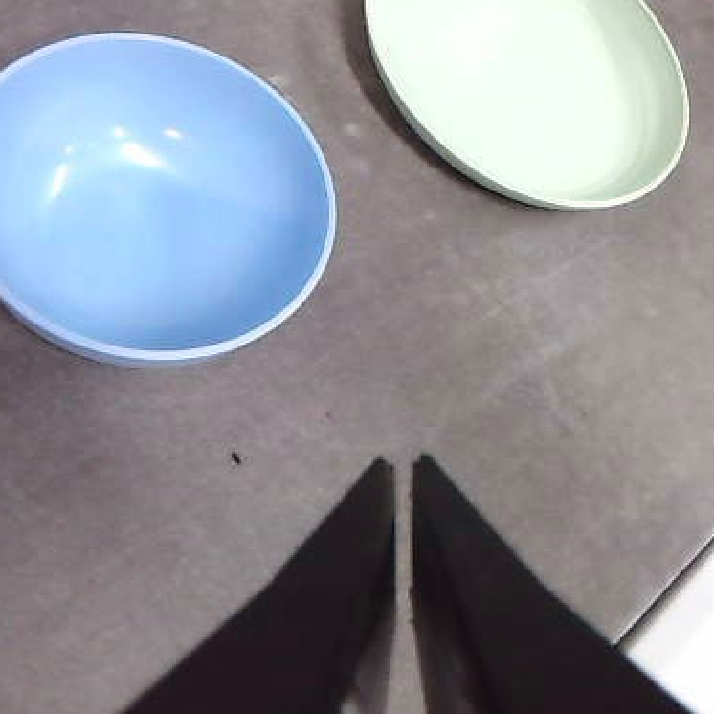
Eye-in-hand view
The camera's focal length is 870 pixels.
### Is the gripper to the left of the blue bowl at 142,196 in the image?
no

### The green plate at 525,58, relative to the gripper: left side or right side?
right

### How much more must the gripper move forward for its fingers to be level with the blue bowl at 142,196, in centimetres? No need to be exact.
25 cm

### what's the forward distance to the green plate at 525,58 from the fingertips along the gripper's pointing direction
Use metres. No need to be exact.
0.41 m

